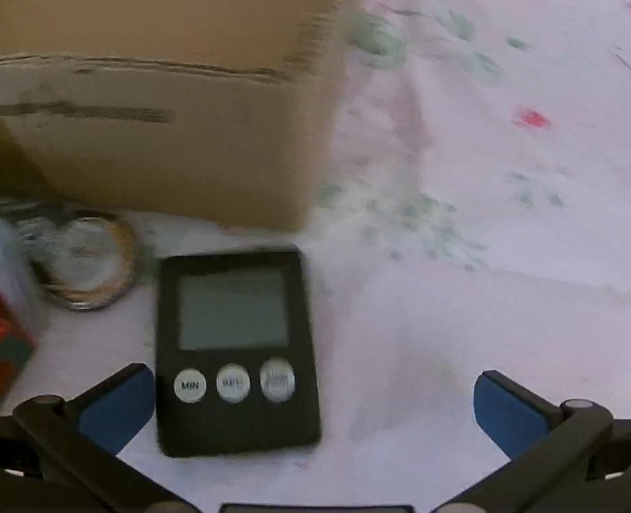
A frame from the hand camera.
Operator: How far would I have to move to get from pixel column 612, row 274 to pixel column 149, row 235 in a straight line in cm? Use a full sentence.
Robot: The distance separating pixel column 612, row 274 and pixel column 149, row 235 is roughly 18.5 cm.
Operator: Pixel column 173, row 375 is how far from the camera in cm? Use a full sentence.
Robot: The depth of pixel column 173, row 375 is 14.9 cm.
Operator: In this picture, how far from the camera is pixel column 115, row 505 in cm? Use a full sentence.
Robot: Seen from the camera, pixel column 115, row 505 lies at a depth of 5.7 cm.
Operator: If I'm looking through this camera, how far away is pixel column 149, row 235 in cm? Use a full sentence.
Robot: Measured from the camera, pixel column 149, row 235 is 17.8 cm away.
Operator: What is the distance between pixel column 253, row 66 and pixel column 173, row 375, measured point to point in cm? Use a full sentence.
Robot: Measured point to point, pixel column 253, row 66 and pixel column 173, row 375 are 12.7 cm apart.
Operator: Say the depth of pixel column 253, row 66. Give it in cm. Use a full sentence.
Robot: Pixel column 253, row 66 sits 19.4 cm from the camera.
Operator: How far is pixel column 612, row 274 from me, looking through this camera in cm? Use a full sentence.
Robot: The depth of pixel column 612, row 274 is 17.7 cm.
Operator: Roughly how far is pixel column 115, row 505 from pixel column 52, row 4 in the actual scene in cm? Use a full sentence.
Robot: The segment joining pixel column 115, row 505 and pixel column 52, row 4 has a length of 26.7 cm.
